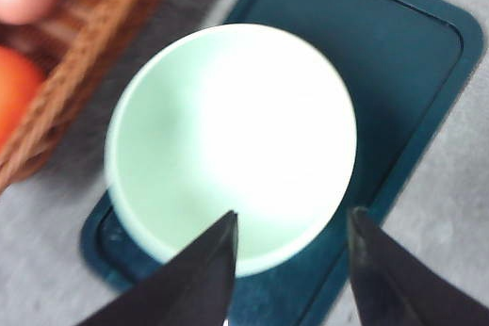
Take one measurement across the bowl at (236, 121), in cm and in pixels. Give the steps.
Actual span ≈ 13.3 cm
Opposite edges: (109, 125), (353, 168)
Span in pixels = √((353 - 109)² + (168 - 125)²) = 248 px
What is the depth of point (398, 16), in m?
0.284
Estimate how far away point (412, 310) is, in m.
0.074
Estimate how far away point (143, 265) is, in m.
0.275
